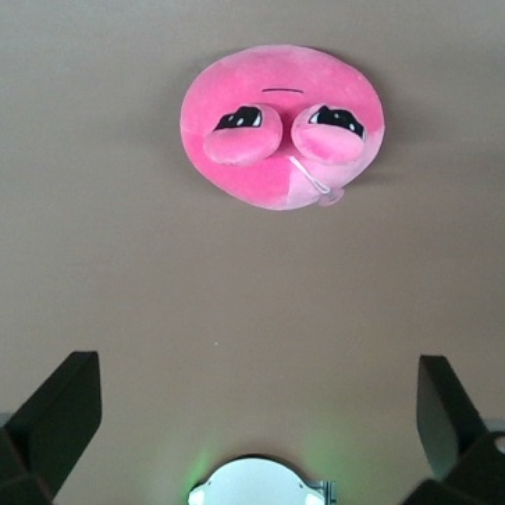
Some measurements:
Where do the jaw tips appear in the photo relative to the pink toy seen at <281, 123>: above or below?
below
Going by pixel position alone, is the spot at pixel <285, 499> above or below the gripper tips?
below
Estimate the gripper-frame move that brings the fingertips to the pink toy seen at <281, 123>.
right 0.1 cm / up 8.8 cm / forward 27.7 cm
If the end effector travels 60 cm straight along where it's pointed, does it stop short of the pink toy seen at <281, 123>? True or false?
false
